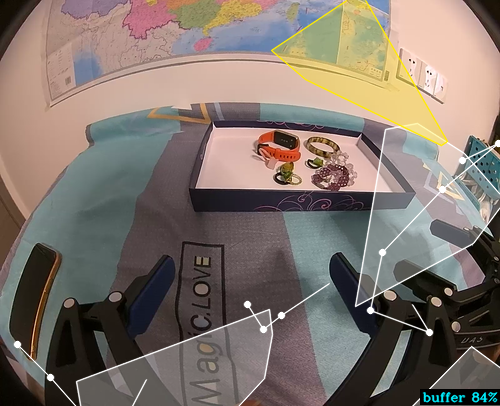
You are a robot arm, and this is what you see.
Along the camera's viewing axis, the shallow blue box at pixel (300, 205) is 200 mm out.
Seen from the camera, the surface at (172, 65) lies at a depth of 296 mm.
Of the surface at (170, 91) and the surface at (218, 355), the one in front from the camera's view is the surface at (218, 355).
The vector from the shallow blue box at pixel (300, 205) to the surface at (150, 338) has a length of 190 mm.
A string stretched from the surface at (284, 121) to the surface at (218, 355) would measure 400 mm.
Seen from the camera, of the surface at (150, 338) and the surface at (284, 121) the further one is the surface at (284, 121).
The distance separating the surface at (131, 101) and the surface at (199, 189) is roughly 349 mm.
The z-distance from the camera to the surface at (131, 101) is 334 mm.
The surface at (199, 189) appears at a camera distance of 179 mm.
